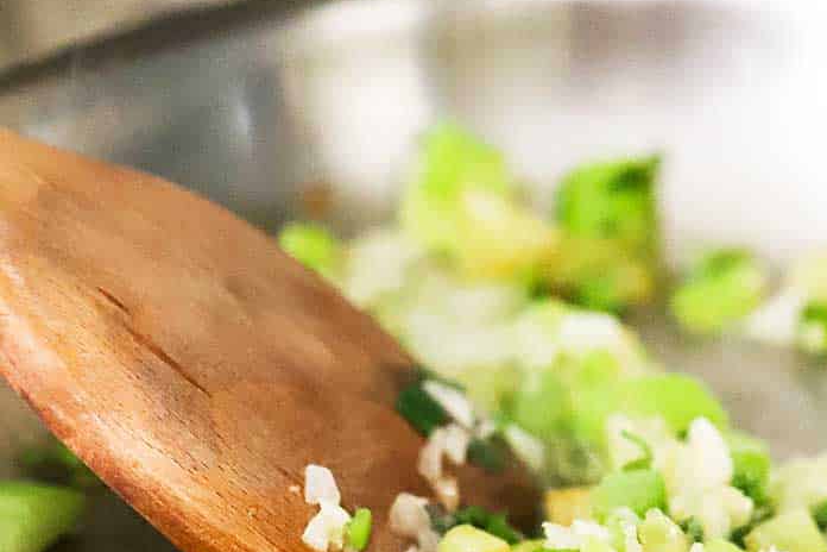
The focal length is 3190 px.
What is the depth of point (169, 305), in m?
0.529
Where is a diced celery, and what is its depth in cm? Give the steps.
Location: (643, 403)
Opposite edges: (573, 405), (717, 400)
Size in pixels = sqrt((717 - 573)^2 + (405 - 400)^2) = 144 px
True size ≈ 2.6 cm
Distance from the camera = focal length * true size / size in pixels = 3190 * 2.6 / 144 = 57.6 cm
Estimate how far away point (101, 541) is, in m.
0.560
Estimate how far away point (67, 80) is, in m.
0.589
